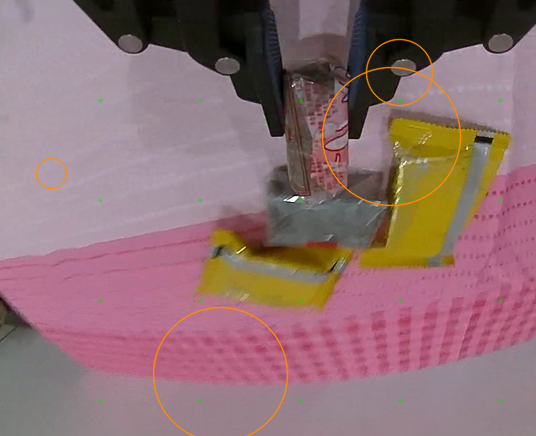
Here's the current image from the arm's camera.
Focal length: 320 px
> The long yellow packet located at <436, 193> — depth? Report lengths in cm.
About 16.0 centimetres.
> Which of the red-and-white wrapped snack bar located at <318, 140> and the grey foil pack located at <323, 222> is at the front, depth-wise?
The red-and-white wrapped snack bar.
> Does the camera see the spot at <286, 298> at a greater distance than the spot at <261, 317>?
No.
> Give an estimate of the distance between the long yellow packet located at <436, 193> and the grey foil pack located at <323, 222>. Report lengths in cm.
About 6.5 centimetres.
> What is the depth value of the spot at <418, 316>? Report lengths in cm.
About 27.3 centimetres.
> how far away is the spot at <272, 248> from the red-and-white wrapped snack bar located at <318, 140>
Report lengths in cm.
About 11.9 centimetres.
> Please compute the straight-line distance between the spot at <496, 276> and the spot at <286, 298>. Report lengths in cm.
About 18.5 centimetres.
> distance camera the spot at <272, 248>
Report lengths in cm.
About 21.4 centimetres.
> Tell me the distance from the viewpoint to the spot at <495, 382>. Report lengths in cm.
About 30.1 centimetres.
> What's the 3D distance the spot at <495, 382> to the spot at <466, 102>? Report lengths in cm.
About 37.1 centimetres.
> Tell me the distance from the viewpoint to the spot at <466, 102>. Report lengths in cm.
About 13.9 centimetres.
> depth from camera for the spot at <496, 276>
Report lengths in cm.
About 22.8 centimetres.
